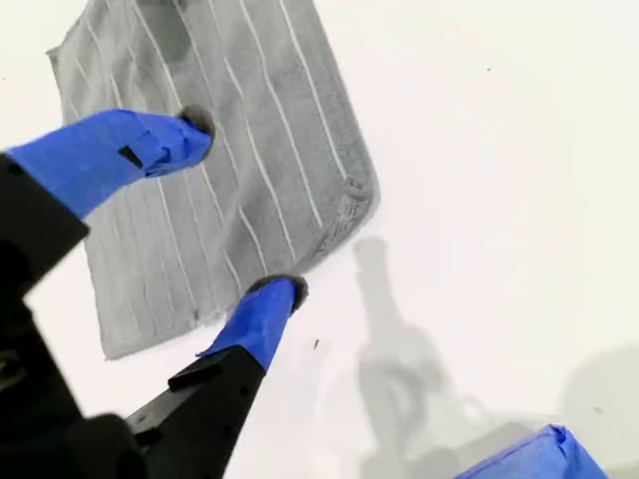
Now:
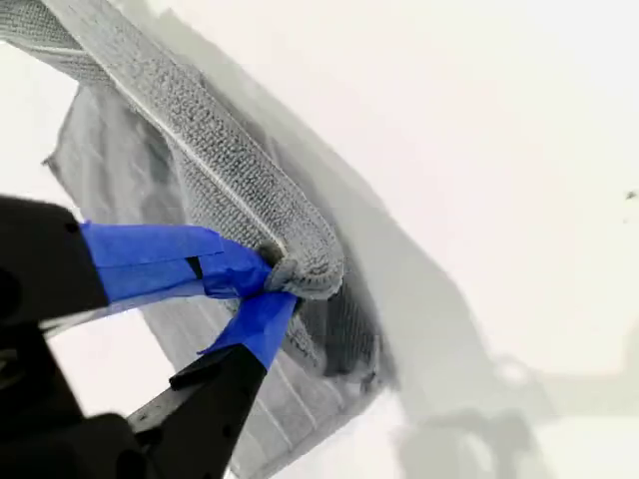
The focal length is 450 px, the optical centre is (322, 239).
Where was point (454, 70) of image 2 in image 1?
out of view
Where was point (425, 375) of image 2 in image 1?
[418, 210]
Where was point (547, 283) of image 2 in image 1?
[573, 150]
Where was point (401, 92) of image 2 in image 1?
out of view
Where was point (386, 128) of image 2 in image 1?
out of view
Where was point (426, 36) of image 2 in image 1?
out of view
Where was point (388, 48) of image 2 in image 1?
out of view
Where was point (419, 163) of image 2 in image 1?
out of view
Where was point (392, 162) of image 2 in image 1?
out of view
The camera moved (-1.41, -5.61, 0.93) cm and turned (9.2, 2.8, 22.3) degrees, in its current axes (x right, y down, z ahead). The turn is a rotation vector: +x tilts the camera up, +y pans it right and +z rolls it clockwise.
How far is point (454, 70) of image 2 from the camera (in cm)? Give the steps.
In image 1: out of view, so can't triangulate
Estimated depth ≈ 18.5 cm
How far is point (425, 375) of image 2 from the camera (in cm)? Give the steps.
In image 1: (418, 210)
Lens distortion: small
Without the rotation = (418, 210) rotated by (-9.2, -2.8, -22.3) degrees = (391, 251)
Parallax in y = 251 - 375 = -124 px
Pixels from centre = 251 - 239 = 12 px
Depth = (focal length × move down - pixels from centre × move ahead) / parallax = (450 × (-5.61) - 12 × 0.93) / (-124) = (-2524.5 - 11.16) / (-124) = -2535.66 / (-124) = 20.4 cm
